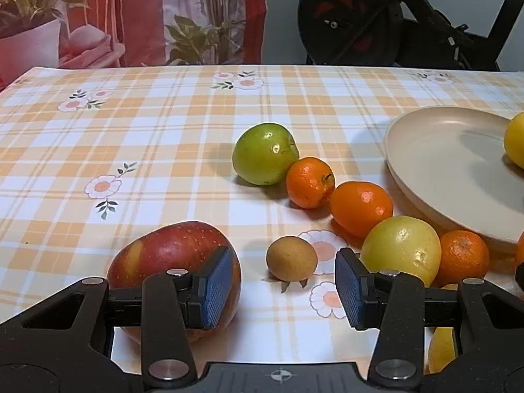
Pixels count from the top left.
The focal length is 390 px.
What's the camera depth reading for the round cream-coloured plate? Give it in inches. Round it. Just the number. 12
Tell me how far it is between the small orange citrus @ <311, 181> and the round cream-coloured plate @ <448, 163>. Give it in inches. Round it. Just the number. 5
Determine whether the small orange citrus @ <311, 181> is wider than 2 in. nope
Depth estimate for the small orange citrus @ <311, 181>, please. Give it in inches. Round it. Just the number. 10
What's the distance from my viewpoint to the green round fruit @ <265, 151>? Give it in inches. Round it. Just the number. 11
